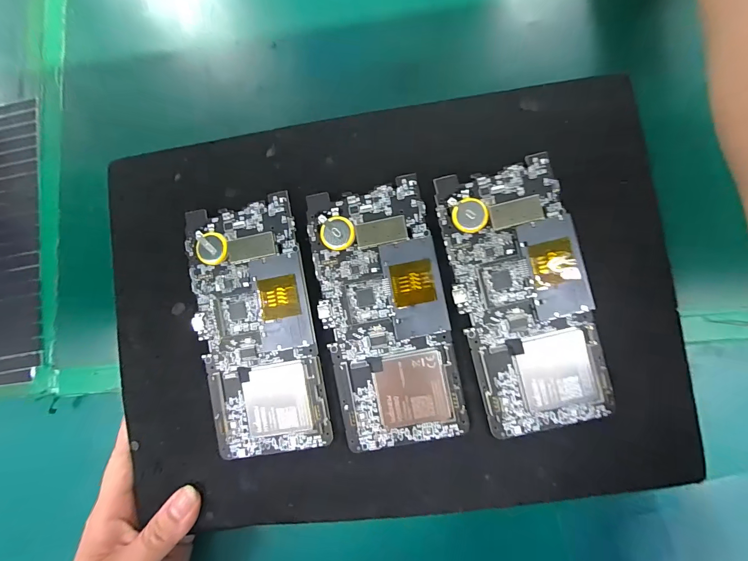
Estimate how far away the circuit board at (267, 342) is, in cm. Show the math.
Endpoints: (231, 210), (276, 453)
Physical size ≈ 15.1 cm
Size in pixels = √((276 - 231)² + (453 - 210)²) = 247 px
Focal length ≈ 330 px
Distance from the camera = focal length × physical size / size in pixels = 330 × 15.1 / 247 = 20.2 cm
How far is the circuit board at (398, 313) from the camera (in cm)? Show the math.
Endpoints: (357, 193), (410, 443)
Physical size ≈ 15.2 cm
Size in pixels = √((410 - 357)² + (443 - 193)²) = 256 px
Distance from the camera = focal length × physical size / size in pixels = 330 × 15.2 / 256 = 19.6 cm
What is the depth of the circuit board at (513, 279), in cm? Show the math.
Endpoints: (491, 174), (555, 428)
Physical size ≈ 15.2 cm
Size in pixels = √((555 - 491)² + (428 - 174)²) = 262 px
Distance from the camera = focal length × physical size / size in pixels = 330 × 15.2 / 262 = 19.1 cm
